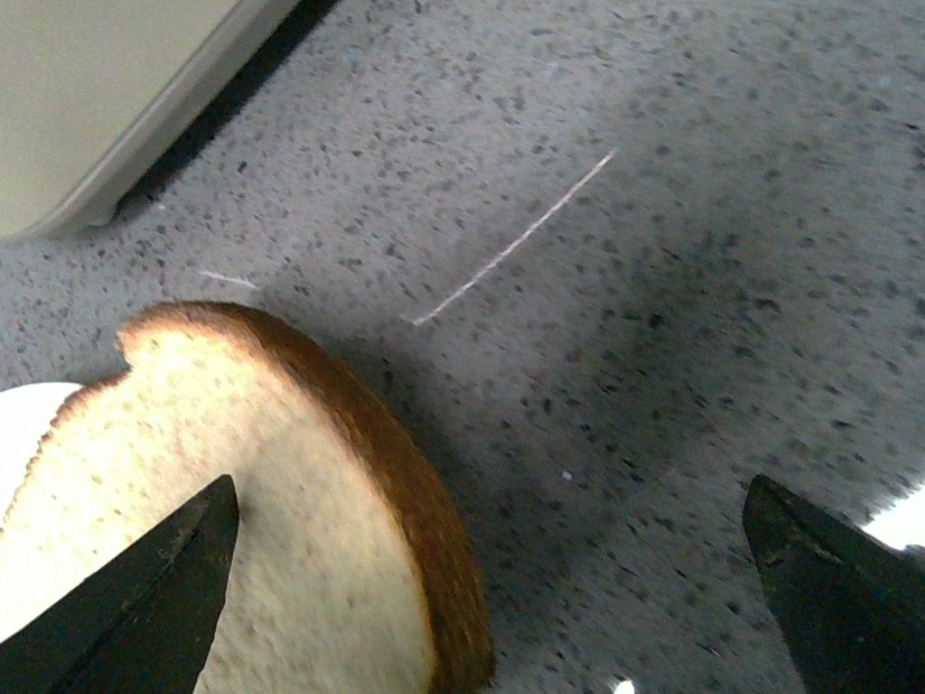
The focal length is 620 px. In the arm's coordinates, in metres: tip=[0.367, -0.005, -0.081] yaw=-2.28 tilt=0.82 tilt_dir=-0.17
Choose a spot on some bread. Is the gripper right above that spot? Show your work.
Bread: at (353, 618)
Going straight down, the gripper lands at: (524, 486)
Gap right in the image ~ -0.013 m
Gap up in the image ~ -0.018 m
Image right, in the arm's axes = (cos(yaw), sin(yaw)) = (cos(-2.28), sin(-2.28)) = (-0.651, -0.759)
Image up, in the arm's axes = (-sin(yaw), cos(yaw)) = (0.759, -0.651)
Move = gap right * image right + gap up * image up = -0.013 * (-0.651, -0.759) + (-0.018) * (0.759, -0.651) = (-0.005, 0.022) m
Target = tip + move = (0.367, -0.005) + (-0.005, 0.022) = (0.362, 0.017) m
Length of the move = sqrt((-0.005)**2 + 0.022**2) = 0.023 m
Lined up (within 0.02 m)? 0.023 >= 0.02, so no
